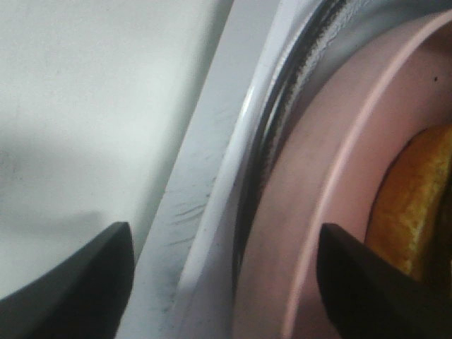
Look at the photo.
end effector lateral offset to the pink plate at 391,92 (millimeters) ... right: 77
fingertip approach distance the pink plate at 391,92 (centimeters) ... 5.9
